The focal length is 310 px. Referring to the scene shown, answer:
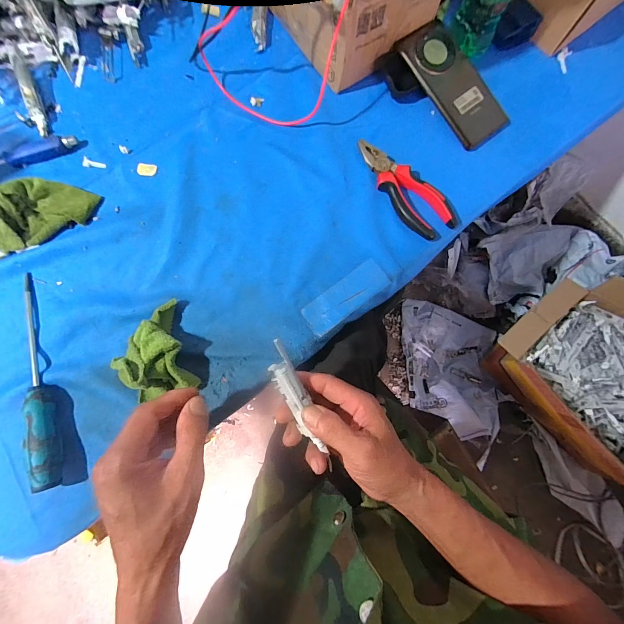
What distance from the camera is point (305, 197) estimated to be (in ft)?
1.307

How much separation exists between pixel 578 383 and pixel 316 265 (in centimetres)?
82.2

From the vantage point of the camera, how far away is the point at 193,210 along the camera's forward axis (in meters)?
0.396

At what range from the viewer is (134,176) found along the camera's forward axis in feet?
1.337

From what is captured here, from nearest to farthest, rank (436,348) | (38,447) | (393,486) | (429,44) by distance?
1. (393,486)
2. (38,447)
3. (429,44)
4. (436,348)

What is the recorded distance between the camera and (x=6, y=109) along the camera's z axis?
429 mm

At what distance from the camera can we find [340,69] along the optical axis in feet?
1.305

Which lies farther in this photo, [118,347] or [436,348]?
[436,348]

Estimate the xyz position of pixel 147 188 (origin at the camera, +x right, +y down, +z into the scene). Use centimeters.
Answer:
(-21.8, -16.4, 40.4)

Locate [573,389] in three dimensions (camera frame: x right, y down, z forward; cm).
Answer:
(67.3, 19.9, 78.7)

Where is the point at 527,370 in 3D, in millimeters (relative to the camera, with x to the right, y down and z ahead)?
(521, 141, 741)

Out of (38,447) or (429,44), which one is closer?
(38,447)

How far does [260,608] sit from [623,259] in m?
1.026

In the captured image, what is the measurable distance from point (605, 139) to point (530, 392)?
60.1 centimetres

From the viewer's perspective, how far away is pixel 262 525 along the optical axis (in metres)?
0.368

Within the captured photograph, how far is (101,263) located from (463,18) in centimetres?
56.1

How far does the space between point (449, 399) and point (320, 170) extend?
2.506ft

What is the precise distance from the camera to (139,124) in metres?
0.425

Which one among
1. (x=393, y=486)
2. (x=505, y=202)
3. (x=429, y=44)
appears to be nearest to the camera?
(x=393, y=486)

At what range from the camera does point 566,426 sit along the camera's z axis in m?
0.752

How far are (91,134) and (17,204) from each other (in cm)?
13.3

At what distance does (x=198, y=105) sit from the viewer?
1.402 feet

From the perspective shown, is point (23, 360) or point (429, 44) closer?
point (23, 360)
